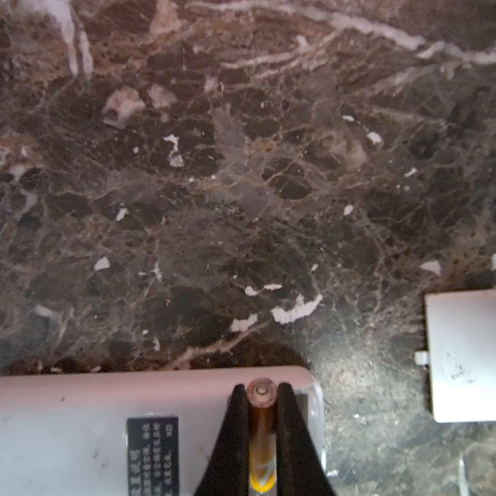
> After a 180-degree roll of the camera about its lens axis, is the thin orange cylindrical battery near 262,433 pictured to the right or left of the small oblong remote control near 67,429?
left
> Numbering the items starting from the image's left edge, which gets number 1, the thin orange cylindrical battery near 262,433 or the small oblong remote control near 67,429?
the small oblong remote control
